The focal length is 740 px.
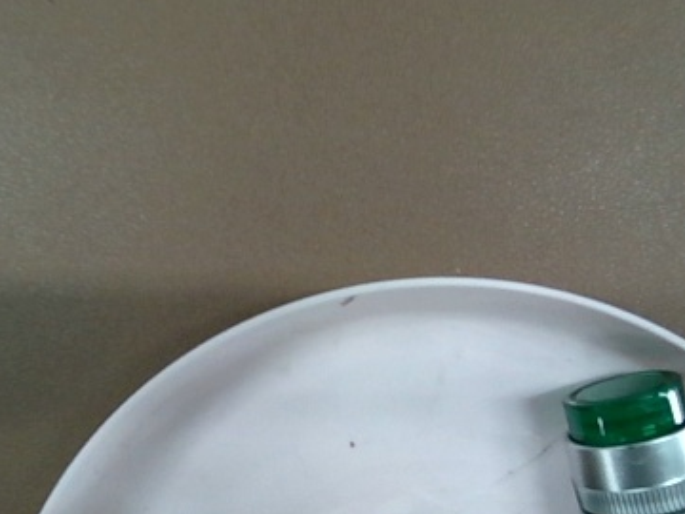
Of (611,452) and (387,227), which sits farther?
(387,227)

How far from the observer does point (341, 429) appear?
157 mm

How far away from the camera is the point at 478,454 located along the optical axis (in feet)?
0.510

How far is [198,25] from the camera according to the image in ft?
0.532

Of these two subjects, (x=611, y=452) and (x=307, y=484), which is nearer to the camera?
(x=611, y=452)

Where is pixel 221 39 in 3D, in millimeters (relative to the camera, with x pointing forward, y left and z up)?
(162, 26, 46)

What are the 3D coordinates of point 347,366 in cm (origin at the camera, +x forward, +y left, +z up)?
(15.6, -0.1, -2.3)

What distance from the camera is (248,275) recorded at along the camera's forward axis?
0.161 m

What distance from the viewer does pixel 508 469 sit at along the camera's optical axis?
0.509ft

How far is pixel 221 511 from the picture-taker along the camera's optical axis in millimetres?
158

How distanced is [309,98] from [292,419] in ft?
0.226

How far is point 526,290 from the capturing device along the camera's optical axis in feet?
0.465

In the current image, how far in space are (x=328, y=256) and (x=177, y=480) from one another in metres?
0.058

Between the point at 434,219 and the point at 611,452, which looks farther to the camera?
the point at 434,219

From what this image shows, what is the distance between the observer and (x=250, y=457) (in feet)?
0.516

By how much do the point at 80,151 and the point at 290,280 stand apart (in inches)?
2.10

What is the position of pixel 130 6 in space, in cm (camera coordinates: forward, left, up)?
(16.3, 4.5, 5.3)

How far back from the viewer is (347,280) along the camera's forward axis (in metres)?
0.160

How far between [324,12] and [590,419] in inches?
3.92

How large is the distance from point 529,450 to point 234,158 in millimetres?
89

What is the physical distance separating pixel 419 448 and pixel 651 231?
0.223 feet
